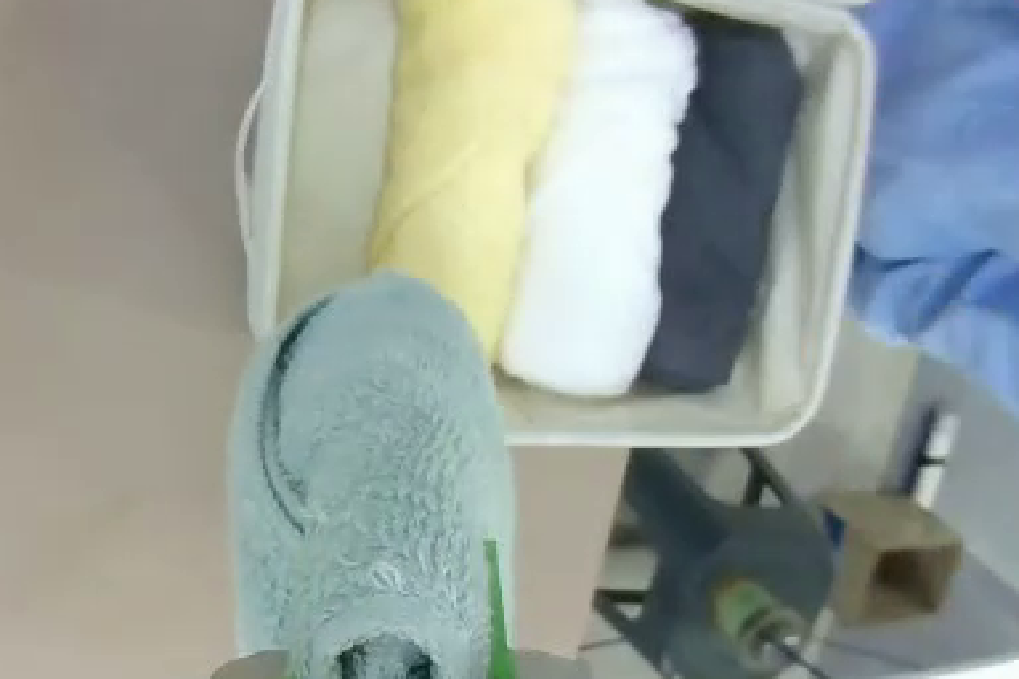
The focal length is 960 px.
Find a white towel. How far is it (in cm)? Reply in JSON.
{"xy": [585, 308], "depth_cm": 47.1}
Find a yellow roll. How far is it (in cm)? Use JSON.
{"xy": [486, 27], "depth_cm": 43.4}
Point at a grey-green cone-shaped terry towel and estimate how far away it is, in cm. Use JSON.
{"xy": [367, 446], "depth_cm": 15.4}
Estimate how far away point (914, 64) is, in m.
0.49
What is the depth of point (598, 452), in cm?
61.2
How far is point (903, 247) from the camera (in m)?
0.53
